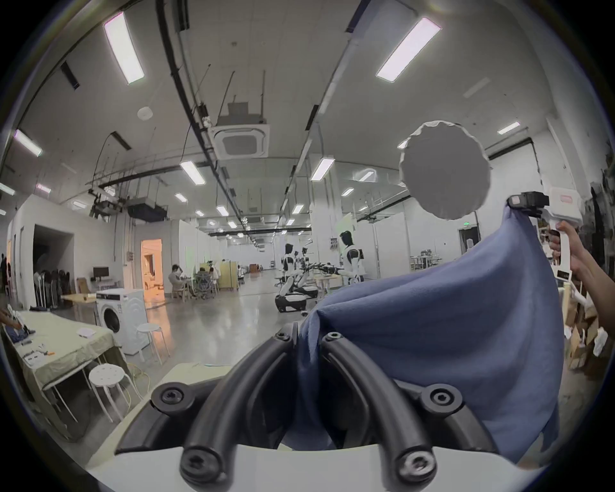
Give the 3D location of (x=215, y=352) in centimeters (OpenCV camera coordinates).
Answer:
(-127.7, 145.6, 202.1)

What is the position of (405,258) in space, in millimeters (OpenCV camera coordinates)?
(1674, 204, 2851)

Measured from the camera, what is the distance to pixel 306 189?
299.29 inches

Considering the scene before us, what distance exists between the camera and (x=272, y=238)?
8339 mm

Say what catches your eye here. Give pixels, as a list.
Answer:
- covered table (50, 343)
- shirt (449, 316)
- washing machine (121, 318)

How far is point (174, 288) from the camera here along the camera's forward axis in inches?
201.73

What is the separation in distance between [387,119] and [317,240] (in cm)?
485.5

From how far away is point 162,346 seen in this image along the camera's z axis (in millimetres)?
1899

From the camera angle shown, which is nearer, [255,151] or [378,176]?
[255,151]

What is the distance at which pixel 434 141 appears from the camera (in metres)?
1.02

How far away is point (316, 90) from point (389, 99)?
2.02 m

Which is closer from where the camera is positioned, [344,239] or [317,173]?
[344,239]

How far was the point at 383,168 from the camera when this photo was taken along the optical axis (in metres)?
7.98

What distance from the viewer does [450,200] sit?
3.835 feet

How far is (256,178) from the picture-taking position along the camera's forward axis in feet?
24.63

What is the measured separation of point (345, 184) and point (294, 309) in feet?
21.55

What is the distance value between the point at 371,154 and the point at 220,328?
7.83 m

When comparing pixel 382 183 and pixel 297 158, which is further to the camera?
pixel 382 183
